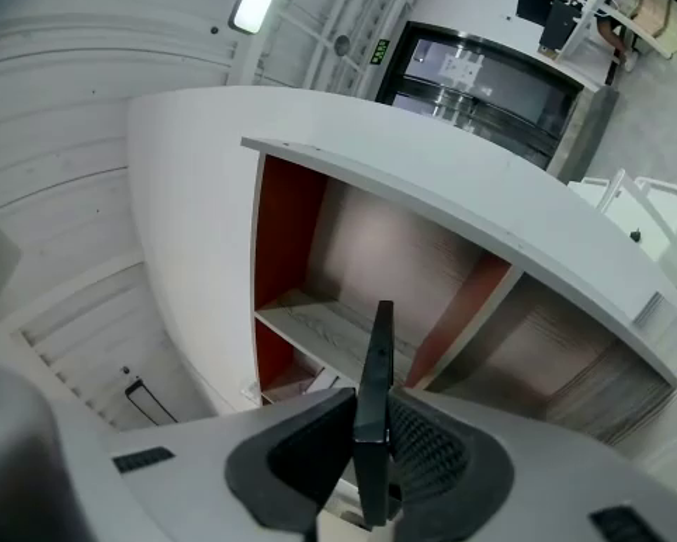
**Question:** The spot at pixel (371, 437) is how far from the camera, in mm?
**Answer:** 85 mm.

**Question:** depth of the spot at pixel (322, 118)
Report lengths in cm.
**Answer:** 30.4 cm.

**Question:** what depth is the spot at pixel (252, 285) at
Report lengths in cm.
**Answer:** 32.0 cm.

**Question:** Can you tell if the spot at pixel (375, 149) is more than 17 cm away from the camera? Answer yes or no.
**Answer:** Yes.

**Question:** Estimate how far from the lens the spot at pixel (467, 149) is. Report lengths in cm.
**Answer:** 21.8 cm.

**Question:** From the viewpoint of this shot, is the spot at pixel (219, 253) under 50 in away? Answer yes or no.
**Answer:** Yes.

